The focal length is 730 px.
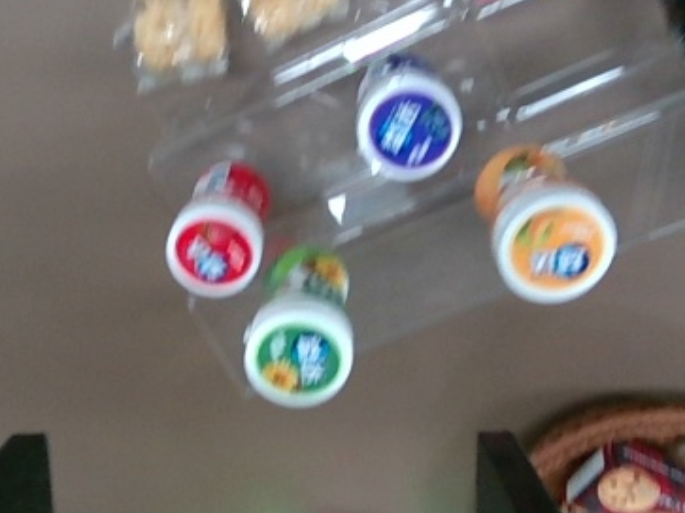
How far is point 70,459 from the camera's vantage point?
700 millimetres

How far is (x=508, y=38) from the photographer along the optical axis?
52.7 centimetres

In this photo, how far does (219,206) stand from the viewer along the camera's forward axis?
41.1 cm

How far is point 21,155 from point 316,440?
14.21 inches

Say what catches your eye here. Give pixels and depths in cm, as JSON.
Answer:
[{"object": "gum", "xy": [300, 344], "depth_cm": 37.0}]

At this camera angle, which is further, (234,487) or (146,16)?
(234,487)

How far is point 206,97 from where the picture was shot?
0.546 meters

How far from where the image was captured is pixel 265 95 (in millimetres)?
544

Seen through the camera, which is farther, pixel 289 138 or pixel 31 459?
pixel 289 138

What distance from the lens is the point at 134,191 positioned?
58.1 centimetres

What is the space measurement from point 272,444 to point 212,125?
1.012ft

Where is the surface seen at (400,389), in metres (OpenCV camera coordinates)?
(0.051, 0.117, 0.662)

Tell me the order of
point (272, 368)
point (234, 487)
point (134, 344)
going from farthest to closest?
1. point (234, 487)
2. point (134, 344)
3. point (272, 368)

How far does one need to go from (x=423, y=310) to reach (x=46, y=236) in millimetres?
322

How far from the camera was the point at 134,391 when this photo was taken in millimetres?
665

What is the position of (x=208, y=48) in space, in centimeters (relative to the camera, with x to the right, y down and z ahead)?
(-9.0, -13.9, 47.1)

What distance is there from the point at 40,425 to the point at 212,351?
0.186 meters

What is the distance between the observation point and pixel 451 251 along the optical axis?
0.601 m
